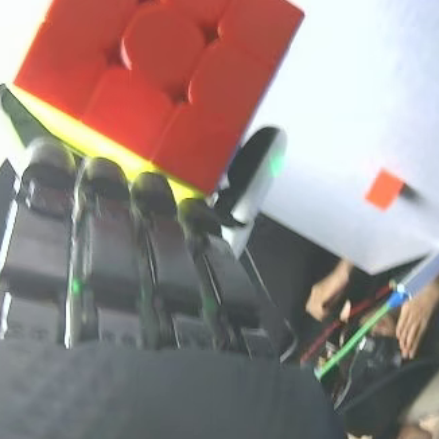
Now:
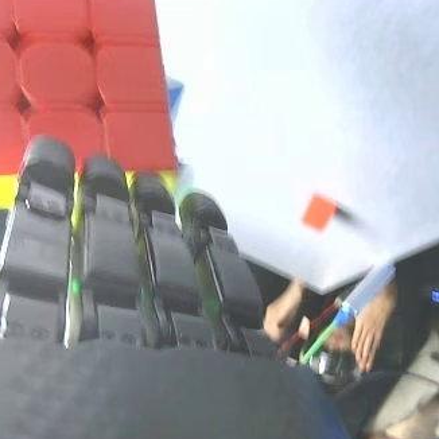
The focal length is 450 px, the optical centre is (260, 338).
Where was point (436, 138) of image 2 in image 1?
out of view
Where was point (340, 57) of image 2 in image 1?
[434, 24]
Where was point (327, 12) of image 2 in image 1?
out of view
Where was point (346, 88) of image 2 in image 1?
[436, 58]
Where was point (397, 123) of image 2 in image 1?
out of view
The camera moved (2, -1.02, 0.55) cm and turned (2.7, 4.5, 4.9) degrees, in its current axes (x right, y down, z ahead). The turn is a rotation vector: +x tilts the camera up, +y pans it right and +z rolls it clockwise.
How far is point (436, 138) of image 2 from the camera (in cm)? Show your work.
In image 1: out of view, so can't triangulate
Depth ~ 34.3 cm
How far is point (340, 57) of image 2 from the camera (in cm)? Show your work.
In image 1: (434, 24)
Lens distortion: too large to triangulate
Depth ~ 30.8 cm
